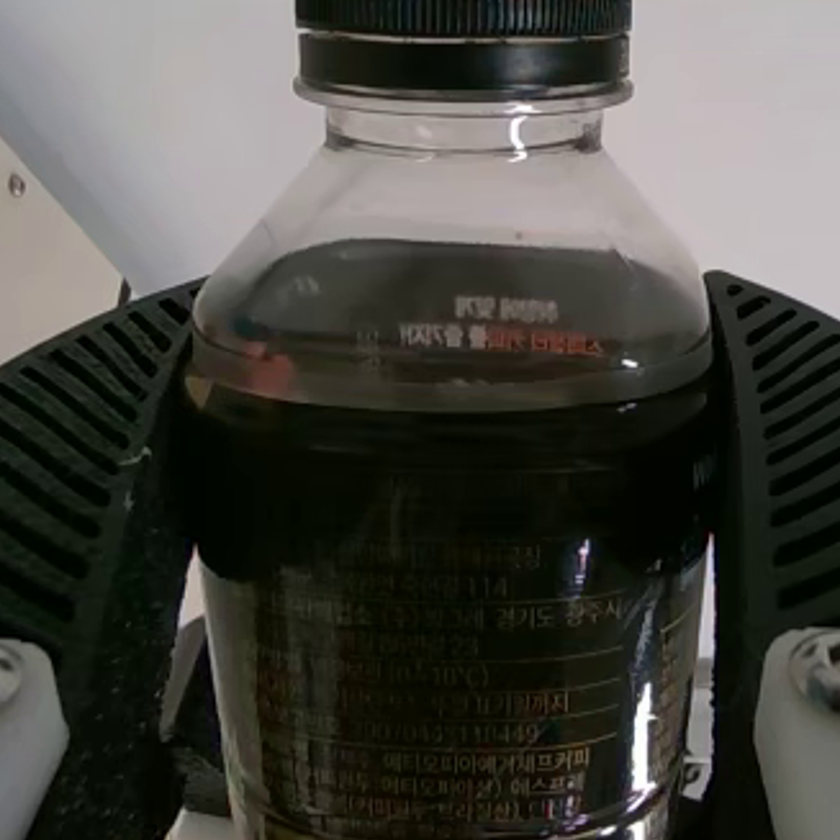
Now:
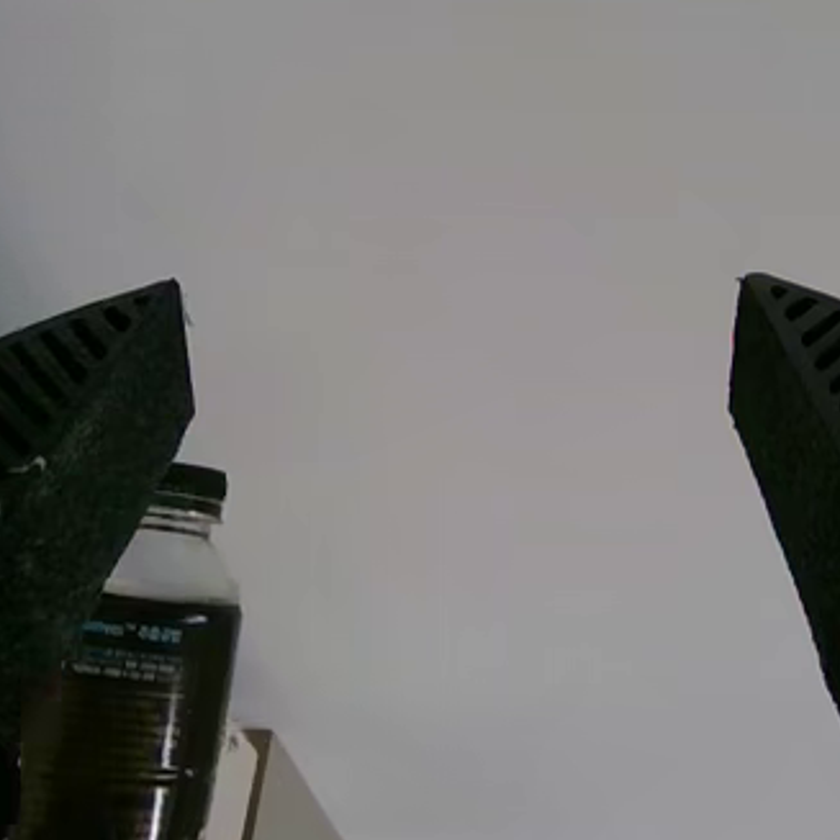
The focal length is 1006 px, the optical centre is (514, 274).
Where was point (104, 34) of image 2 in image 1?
out of view
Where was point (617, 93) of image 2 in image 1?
out of view
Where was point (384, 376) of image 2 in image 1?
hidden
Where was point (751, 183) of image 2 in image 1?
out of view
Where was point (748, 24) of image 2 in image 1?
out of view
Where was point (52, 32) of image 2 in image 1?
out of view
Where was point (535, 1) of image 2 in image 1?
out of view
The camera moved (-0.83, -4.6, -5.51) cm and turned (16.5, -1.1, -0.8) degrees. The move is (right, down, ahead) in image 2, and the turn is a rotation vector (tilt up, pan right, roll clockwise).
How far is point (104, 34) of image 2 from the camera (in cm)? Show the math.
Match in image 1: out of view, so can't triangulate
Depth: about 49.5 cm
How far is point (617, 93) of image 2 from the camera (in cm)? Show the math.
Match in image 1: out of view, so can't triangulate
Depth: about 49.6 cm
